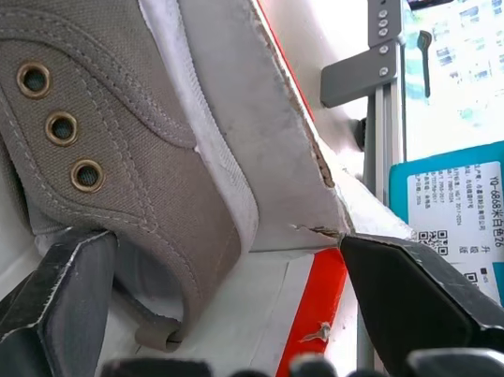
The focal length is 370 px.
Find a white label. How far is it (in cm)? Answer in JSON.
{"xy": [456, 210], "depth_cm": 19.1}
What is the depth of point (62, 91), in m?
0.084
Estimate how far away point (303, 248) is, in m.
0.141
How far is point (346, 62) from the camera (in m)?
0.292
